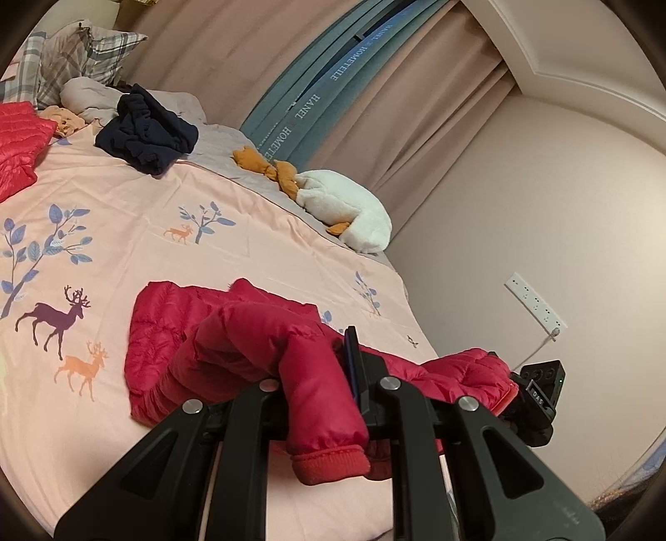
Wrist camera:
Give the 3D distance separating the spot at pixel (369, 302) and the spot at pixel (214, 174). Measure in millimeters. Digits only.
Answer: 656
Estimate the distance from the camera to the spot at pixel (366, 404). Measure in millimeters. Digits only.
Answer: 74
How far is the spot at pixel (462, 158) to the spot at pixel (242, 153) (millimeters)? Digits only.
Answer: 1564
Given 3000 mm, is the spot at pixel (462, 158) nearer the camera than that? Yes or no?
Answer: yes
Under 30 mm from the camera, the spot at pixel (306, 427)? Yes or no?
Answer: no
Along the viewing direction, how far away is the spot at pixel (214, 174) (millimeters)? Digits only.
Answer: 687
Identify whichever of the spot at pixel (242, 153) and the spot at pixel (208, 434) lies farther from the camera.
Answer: spot at pixel (242, 153)
